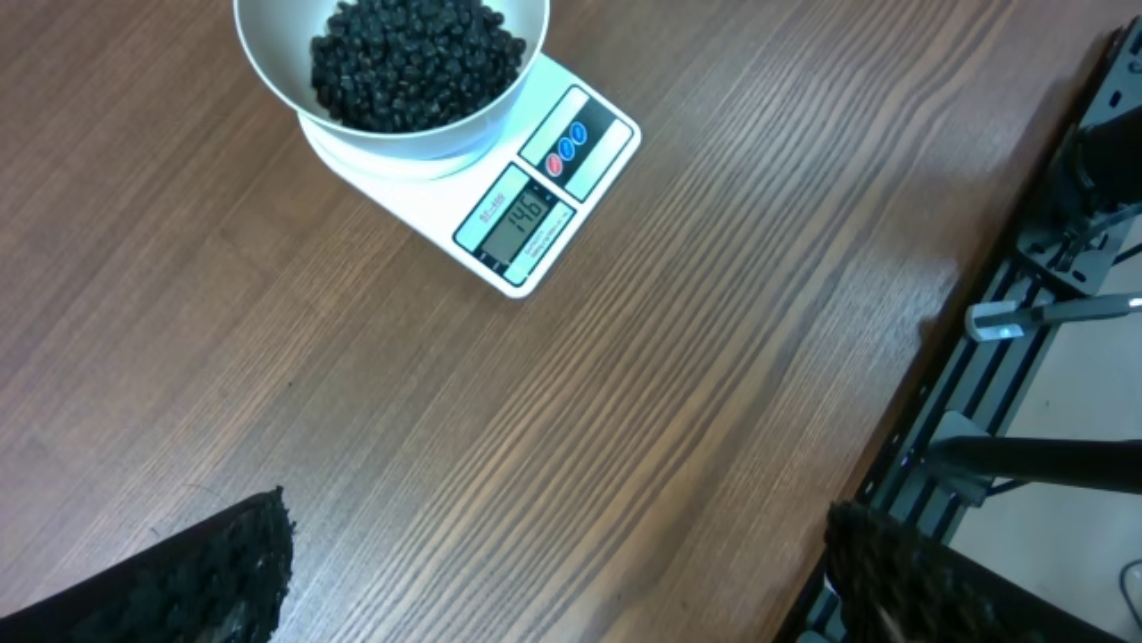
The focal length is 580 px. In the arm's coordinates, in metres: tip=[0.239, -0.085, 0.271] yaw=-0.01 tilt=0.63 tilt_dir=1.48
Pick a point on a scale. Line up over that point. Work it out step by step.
Scale: at (502, 199)
Going straight down, the gripper lands at: (543, 448)
Gap right in the image ≈ -0.031 m
Gap up in the image ≈ 0.161 m
Image right, in the arm's axes = (cos(yaw), sin(yaw)) = (cos(-0.01), sin(-0.01)) = (1.000, -0.010)
Image up, in the arm's axes = (-sin(yaw), cos(yaw)) = (0.010, 1.000)
Move = gap right × image right + gap up × image up = -0.031 × (1.000, -0.010) + 0.161 × (0.010, 1.000) = (-0.029, 0.161) m
Goal = tip + move = (0.239, -0.085) + (-0.029, 0.161) = (0.210, 0.076) m
Distance to move = √((-0.029)² + 0.161²) = 0.164 m
Lined up before moving (within 0.02 m)? 0.164 ≥ 0.02, so no
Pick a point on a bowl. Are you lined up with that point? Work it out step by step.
Bowl: at (268, 36)
Going straight down, the gripper lands at: (543, 448)
Gap right in the image ≈ -0.159 m
Gap up in the image ≈ 0.225 m
Image right, in the arm's axes = (cos(yaw), sin(yaw)) = (cos(-0.01), sin(-0.01)) = (1.000, -0.010)
Image up, in the arm's axes = (-sin(yaw), cos(yaw)) = (0.010, 1.000)
Move = gap right × image right + gap up × image up = -0.159 × (1.000, -0.010) + 0.225 × (0.010, 1.000) = (-0.157, 0.227) m
Goal = tip + move = (0.239, -0.085) + (-0.157, 0.227) = (0.082, 0.142) m
Distance to move = √((-0.157)² + 0.227²) = 0.276 m
Lined up (within 0.02 m)? 0.276 ≥ 0.02, so no
